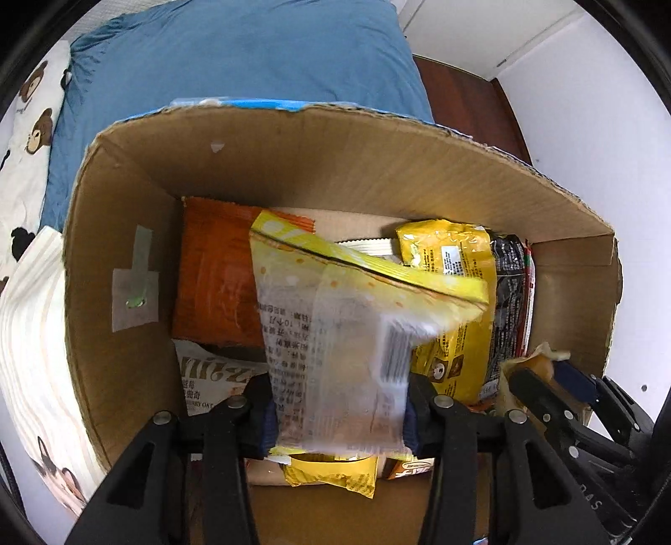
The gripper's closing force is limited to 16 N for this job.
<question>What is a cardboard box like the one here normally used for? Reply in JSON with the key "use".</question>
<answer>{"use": "storing or shipping items"}</answer>
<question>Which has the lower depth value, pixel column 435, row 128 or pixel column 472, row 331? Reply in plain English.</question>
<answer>Pixel column 435, row 128.</answer>
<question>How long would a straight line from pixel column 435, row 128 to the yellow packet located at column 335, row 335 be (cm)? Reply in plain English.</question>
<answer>Looks like 7.9 cm.</answer>
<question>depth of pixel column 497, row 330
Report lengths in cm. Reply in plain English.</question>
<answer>I'd say 16.0 cm.</answer>
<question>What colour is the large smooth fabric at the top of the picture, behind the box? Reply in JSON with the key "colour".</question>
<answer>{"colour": "blue"}</answer>
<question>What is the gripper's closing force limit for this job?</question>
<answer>The closing force limit is 16 N.</answer>
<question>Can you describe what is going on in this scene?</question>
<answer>A black gripper is holding a partly clear plastic packet over an open container filled with other packets. Soft fabrics lie behind and to the left, and a plain pale surface is on the right.</answer>
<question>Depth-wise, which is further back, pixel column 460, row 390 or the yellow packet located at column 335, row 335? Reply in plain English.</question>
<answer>Pixel column 460, row 390 is further away.</answer>
